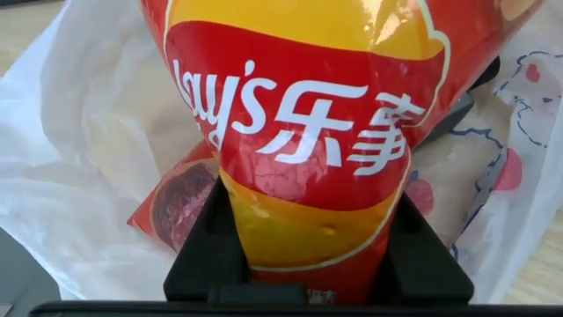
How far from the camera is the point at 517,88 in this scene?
183 mm

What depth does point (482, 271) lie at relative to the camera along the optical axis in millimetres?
158

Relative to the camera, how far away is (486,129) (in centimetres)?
19.8

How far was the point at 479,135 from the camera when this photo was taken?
7.84 inches

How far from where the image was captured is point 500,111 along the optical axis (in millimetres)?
195
